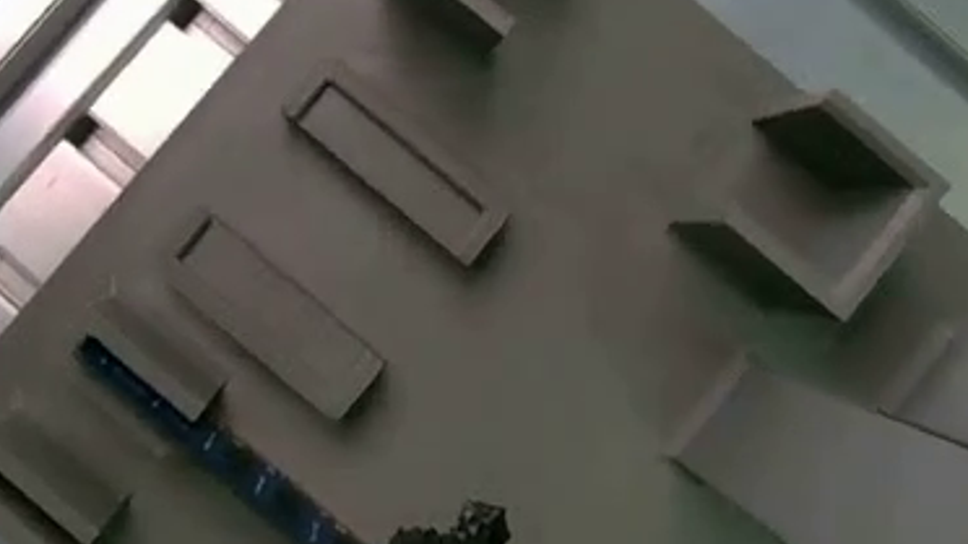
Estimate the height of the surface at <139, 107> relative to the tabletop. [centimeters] 0.0 centimetres.
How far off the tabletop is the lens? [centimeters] 25.9 centimetres.
